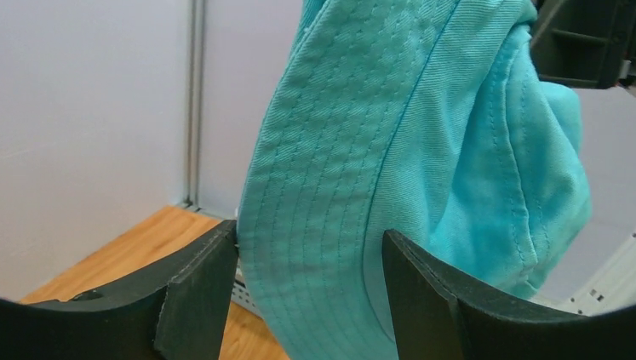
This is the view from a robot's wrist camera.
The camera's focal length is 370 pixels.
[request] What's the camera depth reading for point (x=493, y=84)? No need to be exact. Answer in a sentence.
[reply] Seen from the camera, point (x=493, y=84) lies at a depth of 14 cm.
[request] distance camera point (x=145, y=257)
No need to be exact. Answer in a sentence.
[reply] The camera sees point (x=145, y=257) at a depth of 70 cm.
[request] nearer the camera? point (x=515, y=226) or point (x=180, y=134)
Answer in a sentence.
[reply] Depth-wise, of point (x=515, y=226) and point (x=180, y=134), the nearer is point (x=515, y=226).
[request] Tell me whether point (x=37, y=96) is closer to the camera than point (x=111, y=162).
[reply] Yes
